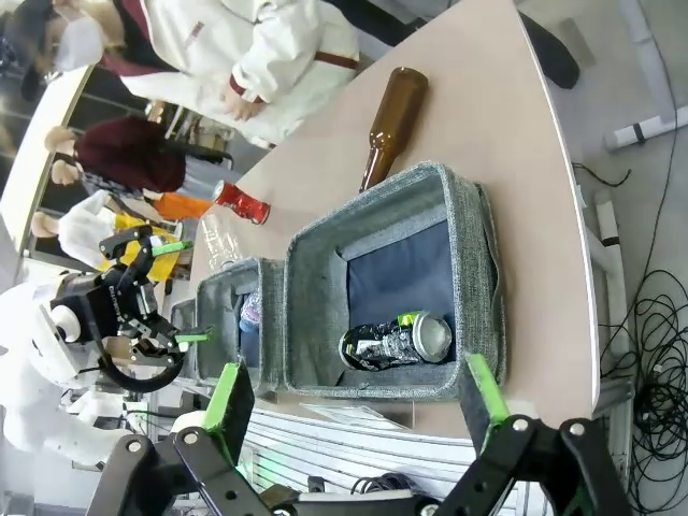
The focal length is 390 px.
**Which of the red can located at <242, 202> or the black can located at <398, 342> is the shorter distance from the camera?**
black can

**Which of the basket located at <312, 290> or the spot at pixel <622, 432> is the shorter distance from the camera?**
basket located at <312, 290>

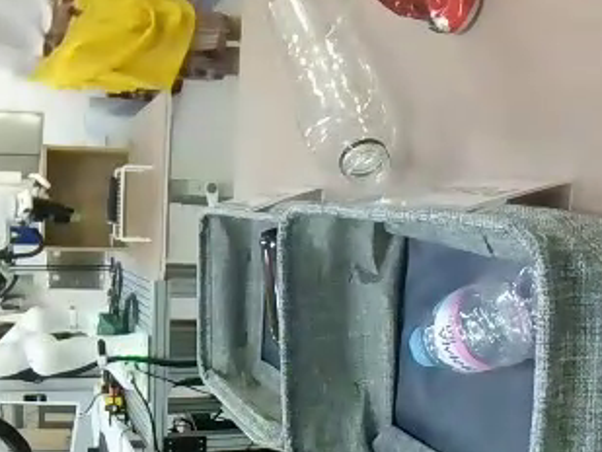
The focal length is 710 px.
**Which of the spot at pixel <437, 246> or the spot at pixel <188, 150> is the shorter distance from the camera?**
spot at pixel <437, 246>

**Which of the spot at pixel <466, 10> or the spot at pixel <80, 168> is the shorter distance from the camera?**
spot at pixel <466, 10>

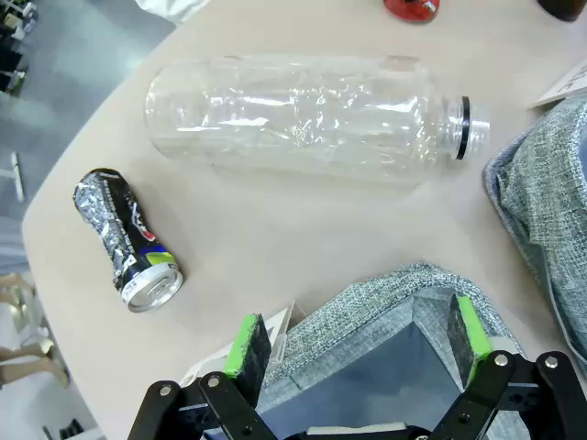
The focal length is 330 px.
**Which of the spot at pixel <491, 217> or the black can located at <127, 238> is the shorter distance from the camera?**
spot at pixel <491, 217>

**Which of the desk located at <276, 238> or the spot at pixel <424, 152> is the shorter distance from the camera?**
spot at pixel <424, 152>

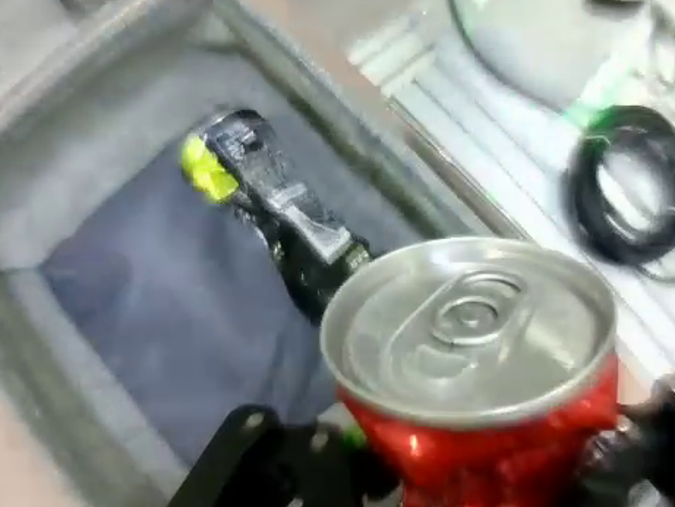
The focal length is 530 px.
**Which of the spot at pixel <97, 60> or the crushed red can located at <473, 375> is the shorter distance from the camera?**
crushed red can located at <473, 375>

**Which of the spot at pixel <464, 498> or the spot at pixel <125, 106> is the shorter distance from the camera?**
spot at pixel <464, 498>

